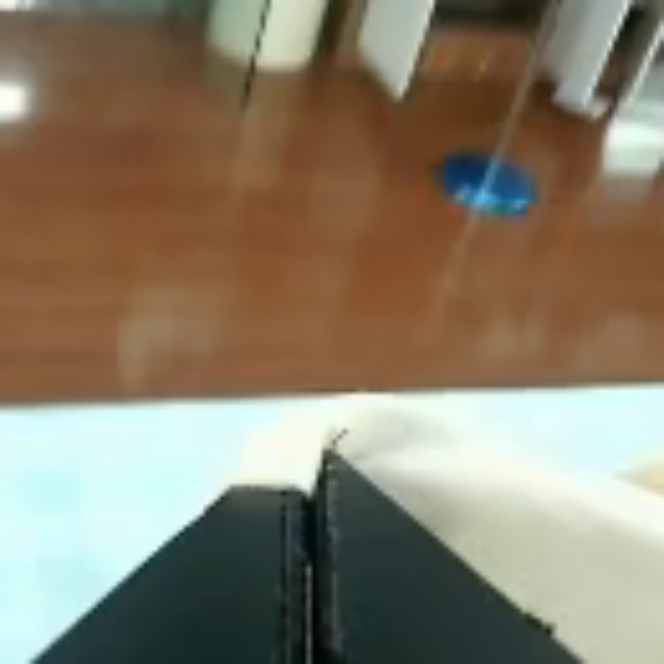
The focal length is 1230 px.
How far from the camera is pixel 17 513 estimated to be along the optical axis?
0.826 metres

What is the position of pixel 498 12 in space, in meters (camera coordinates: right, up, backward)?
(0.354, 0.681, -2.603)

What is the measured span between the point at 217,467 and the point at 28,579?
0.564 ft

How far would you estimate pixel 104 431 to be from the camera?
2.961 ft

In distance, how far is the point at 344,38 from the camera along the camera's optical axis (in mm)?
2507

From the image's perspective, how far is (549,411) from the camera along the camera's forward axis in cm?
105.8

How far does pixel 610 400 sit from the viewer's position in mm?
1094

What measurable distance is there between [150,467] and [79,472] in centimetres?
5.2

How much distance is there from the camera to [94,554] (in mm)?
816

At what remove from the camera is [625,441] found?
1054 mm

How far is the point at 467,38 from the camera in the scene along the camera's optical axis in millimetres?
2593

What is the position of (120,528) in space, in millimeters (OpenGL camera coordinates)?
(-144, -134, -838)

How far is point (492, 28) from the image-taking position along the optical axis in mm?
2610

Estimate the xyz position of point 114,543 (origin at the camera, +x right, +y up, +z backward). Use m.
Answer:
(-0.146, -0.143, -0.827)
